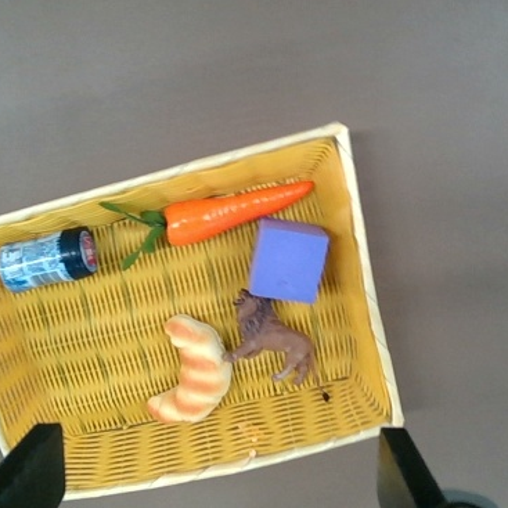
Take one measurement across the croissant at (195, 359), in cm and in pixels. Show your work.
Physical size ≈ 10.1 cm
Edge pixels: (182, 420), (204, 323)
Apparent size = √((204 - 182)² + (420 - 323)²) = 99 px
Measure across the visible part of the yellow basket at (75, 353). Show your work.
Physical size ≈ 29.2 cm
Edge pixels: (130, 180), (210, 476)
Apparent size = √((210 - 130)² + (476 - 180)²) = 307 px
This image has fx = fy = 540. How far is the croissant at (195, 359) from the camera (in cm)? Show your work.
Distance from the camera = focal length · physical size / apparent size = 540 · 10.1 / 99 = 55.1 cm
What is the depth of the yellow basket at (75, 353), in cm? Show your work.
Distance from the camera = focal length · physical size / apparent size = 540 · 29.2 / 307 = 51.4 cm
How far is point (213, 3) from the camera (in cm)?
48.9
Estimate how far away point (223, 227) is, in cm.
49.7
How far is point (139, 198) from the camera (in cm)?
47.8
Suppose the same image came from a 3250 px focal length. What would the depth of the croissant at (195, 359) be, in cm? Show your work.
Distance from the camera = focal length · physical size / apparent size = 3250 · 10.1 / 99 = 331.6 cm
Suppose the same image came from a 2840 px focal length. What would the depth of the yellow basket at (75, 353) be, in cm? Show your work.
Distance from the camera = focal length · physical size / apparent size = 2840 · 29.2 / 307 = 270.1 cm
